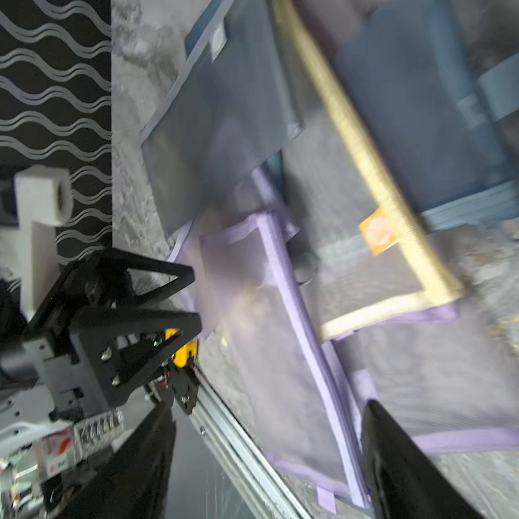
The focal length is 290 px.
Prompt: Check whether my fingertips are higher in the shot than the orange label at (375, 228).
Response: no

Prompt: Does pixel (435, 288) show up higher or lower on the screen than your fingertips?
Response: higher

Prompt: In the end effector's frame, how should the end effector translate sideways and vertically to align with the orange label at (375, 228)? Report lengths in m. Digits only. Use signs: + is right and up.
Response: (0.065, 0.020)

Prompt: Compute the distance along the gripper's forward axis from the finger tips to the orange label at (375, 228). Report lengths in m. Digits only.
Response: 0.109

